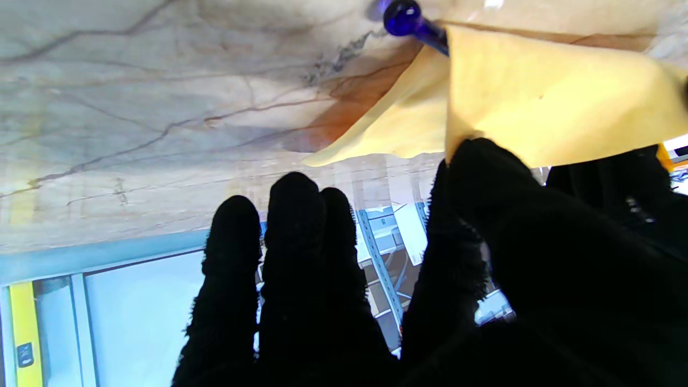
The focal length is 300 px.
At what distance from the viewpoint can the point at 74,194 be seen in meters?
0.171

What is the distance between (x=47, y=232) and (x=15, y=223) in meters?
0.045

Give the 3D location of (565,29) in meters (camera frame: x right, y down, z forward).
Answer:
(0.083, -0.062, 0.109)

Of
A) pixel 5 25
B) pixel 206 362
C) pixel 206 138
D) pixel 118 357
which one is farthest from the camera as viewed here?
pixel 118 357

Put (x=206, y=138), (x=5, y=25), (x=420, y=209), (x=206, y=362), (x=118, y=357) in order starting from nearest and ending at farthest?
(x=5, y=25) → (x=206, y=362) → (x=206, y=138) → (x=118, y=357) → (x=420, y=209)

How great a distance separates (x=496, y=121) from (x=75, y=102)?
0.145 meters

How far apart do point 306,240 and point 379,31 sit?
0.070 m

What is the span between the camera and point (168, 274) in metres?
0.353

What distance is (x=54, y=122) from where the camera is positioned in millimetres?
102

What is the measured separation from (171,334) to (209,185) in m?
0.232

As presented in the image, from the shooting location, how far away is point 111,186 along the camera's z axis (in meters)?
0.172

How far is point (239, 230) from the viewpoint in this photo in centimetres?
10.9

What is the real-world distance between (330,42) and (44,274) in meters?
0.393

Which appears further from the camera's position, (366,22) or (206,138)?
(206,138)

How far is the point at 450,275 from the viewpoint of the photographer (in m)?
0.116

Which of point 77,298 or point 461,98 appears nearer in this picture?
point 461,98

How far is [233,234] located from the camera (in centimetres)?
10.8

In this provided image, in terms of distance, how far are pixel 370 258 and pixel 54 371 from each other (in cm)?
39.9

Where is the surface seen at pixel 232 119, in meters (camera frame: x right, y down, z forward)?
(-0.048, -0.032, 0.125)

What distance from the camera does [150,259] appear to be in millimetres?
351

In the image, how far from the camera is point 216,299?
0.101 metres

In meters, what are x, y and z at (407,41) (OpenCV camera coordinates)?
(0.021, -0.051, 0.099)
